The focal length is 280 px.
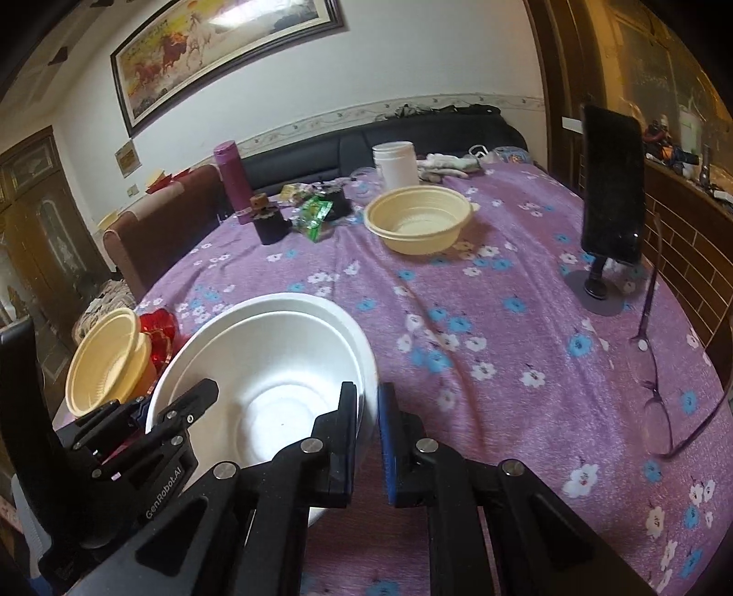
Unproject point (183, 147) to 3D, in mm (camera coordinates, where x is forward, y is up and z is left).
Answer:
(1555, 1299, 1374)

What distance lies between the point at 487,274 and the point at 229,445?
0.31 meters

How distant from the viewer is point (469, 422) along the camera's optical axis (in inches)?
7.04

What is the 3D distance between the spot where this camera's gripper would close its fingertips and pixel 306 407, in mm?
64

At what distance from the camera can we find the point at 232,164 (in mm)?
561

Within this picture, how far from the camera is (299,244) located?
0.46 m

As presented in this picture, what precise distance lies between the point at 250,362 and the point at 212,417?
0.162 ft

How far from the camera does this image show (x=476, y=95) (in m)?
1.22

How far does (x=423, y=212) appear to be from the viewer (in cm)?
41.3

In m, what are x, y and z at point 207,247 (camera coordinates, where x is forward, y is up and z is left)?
(0.576, 0.162, 0.363)

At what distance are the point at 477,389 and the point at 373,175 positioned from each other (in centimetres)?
48.6

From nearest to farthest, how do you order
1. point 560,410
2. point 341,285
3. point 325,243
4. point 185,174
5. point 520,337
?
1. point 560,410
2. point 520,337
3. point 341,285
4. point 325,243
5. point 185,174

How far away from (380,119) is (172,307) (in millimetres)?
1633

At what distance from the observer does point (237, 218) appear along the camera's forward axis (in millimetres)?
662

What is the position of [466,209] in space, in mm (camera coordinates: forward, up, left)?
(336, 142, -139)

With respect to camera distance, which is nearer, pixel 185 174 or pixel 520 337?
pixel 520 337

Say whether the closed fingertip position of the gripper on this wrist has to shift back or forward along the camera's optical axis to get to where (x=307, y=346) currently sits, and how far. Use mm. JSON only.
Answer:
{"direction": "forward", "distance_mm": 48}

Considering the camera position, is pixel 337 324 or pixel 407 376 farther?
pixel 407 376

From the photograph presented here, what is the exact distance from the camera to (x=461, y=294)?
0.29 metres

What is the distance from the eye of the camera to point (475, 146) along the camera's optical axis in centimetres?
123.7

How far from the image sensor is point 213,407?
0.559ft

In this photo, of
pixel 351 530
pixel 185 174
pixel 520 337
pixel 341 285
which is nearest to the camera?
pixel 351 530

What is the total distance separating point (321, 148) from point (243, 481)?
1.69 m

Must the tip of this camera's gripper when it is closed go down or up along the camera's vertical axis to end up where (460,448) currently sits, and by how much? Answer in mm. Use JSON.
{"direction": "down", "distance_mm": 52}

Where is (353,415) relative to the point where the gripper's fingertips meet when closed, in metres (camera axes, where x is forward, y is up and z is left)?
(-0.031, 0.001, 0.004)

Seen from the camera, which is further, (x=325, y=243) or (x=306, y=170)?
(x=306, y=170)
